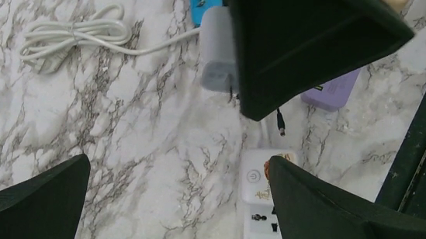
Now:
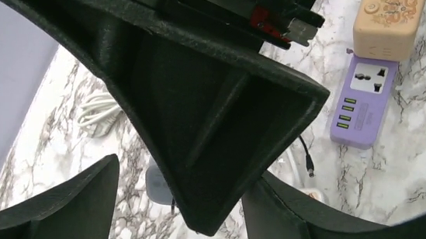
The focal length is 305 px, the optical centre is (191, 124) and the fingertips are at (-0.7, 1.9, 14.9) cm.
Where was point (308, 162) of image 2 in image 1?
[279, 121]
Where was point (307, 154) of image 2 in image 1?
[278, 113]
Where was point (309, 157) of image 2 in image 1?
[281, 116]
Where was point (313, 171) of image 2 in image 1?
[284, 131]
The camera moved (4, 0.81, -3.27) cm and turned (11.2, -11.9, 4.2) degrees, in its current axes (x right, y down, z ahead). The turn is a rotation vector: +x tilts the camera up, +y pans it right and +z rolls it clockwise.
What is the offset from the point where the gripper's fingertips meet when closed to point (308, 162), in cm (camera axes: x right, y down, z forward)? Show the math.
Same point in image 1: (279, 121)
Lens distortion: small
Corrected for the turn = (279, 121) rotated by (-11.2, 11.9, -4.2) degrees = (357, 174)
Shift in x = 357 - 308 = 49 px
Pixels from centre = 357 - 191 = 166 px
Depth = (focal length * move right - pixels from centre * move ahead) / shift = (305 * 4 - 166 * (-3.27)) / 49 = (1220 - (-542.82)) / 49 = 1762.82 / 49 = 36.0 cm
Right of the camera = (x - centre x) * depth / focal length = (308 - 191) * 36.0 / 305 = 13.8 cm
Down from the camera = (y - centre y) * depth / focal length = (162 - 124) * 36.0 / 305 = 4.5 cm
Offset = (right, down, depth) - fingertips = (13.8, 4.5, 36.0) - (-0.7, 1.9, 14.9) = (14.5, 2.6, 21.1) cm
Between the fingers? no
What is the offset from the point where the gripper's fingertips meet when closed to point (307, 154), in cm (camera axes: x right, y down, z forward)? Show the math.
Same point in image 1: (278, 113)
Lens distortion: small
Corrected for the turn = (278, 113) rotated by (-11.2, 11.9, -4.2) degrees = (355, 165)
Shift in x = 355 - 307 = 48 px
Pixels from centre = 355 - 191 = 164 px
Depth = (focal length * move right - pixels from centre * move ahead) / shift = (305 * 4 - 164 * (-3.27)) / 48 = (1220 - (-536.28)) / 48 = 1756.28 / 48 = 36.6 cm
Right of the camera = (x - centre x) * depth / focal length = (307 - 191) * 36.6 / 305 = 13.9 cm
Down from the camera = (y - centre y) * depth / focal length = (154 - 124) * 36.6 / 305 = 3.6 cm
Offset = (right, down, depth) - fingertips = (13.9, 3.6, 36.6) - (-0.7, 1.9, 14.9) = (14.6, 1.7, 21.7) cm
Between the fingers? no
